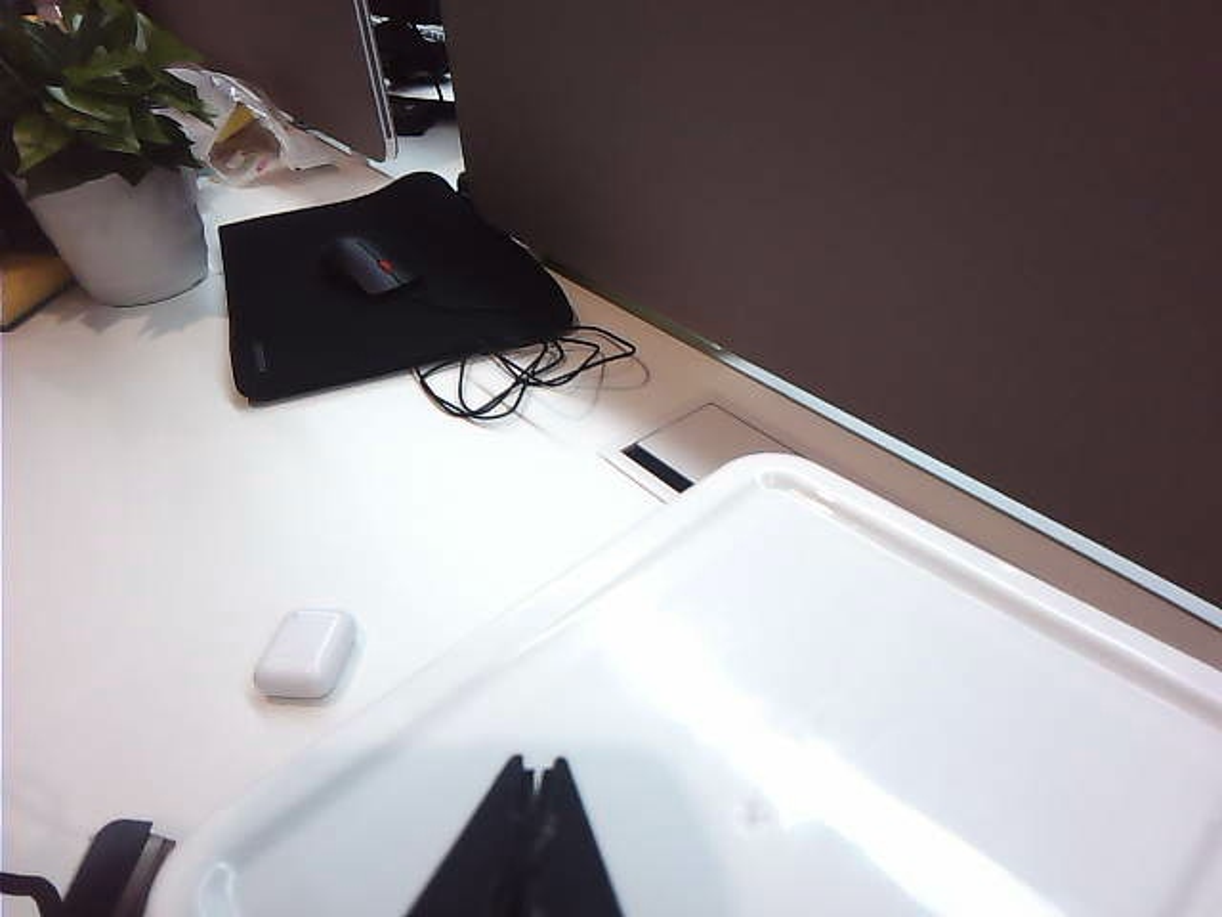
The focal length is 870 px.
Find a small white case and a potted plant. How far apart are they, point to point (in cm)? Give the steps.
Small white case: pixel (308, 654), depth ≈ 47.5 cm
Potted plant: pixel (96, 153), depth ≈ 72.1 cm
Difference in the image plane ≈ 44.5 cm
Depth difference = 72.1 - 47.5 = 24.6 cm
Total distance = √(difference in the image plane² + depth difference²) = √(44.5² + 24.6²) = 50.8 cm
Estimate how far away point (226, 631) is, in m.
0.514
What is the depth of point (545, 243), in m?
0.856
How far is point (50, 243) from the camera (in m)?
0.892
